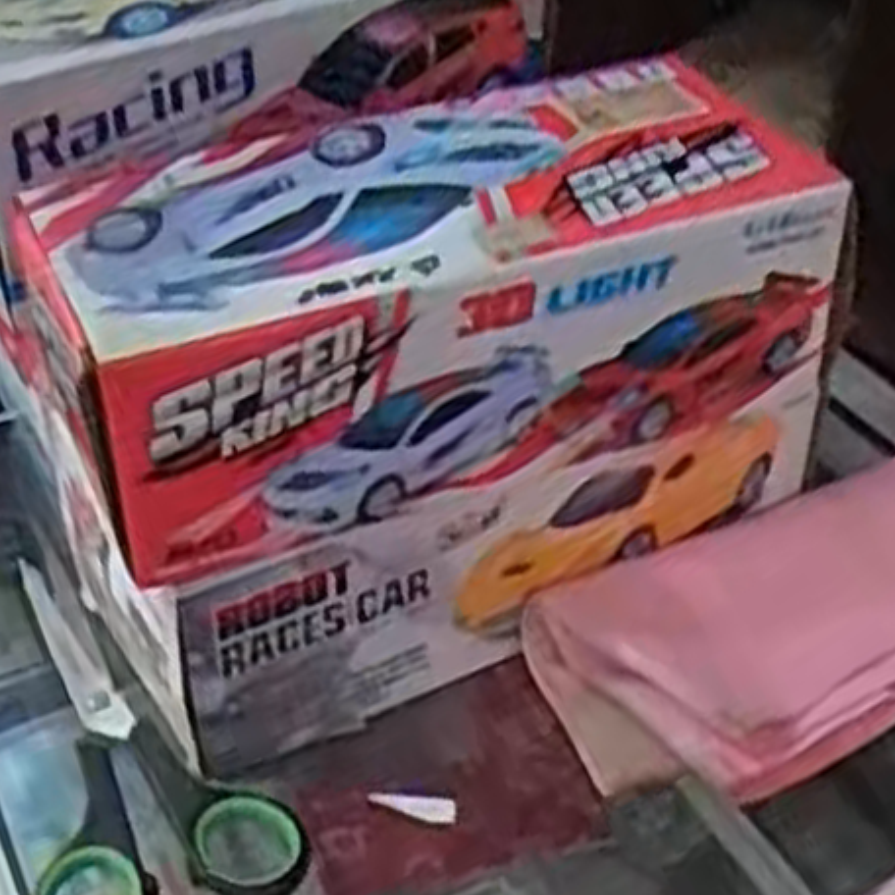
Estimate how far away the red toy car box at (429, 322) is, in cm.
43.5
